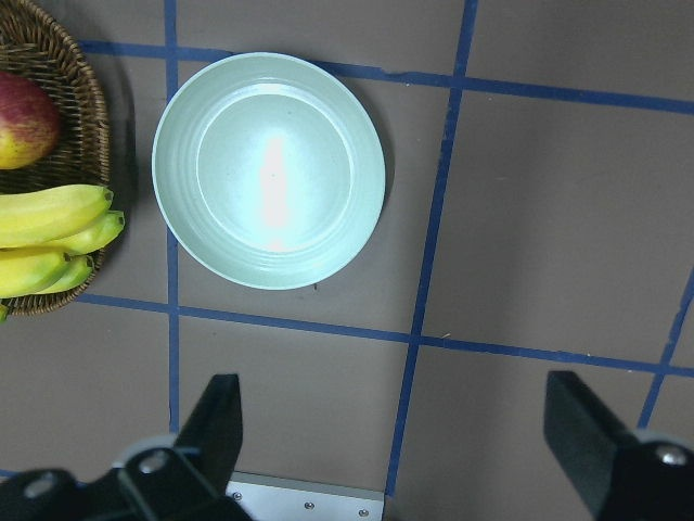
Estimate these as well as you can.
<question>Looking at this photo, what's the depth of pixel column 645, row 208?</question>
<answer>About 17.2 inches.</answer>
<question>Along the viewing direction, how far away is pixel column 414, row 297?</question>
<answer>Close to 18.8 inches.</answer>
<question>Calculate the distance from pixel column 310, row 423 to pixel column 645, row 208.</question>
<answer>approx 15.0 inches</answer>
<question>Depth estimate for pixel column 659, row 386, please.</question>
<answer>I'd say 19.4 inches.</answer>
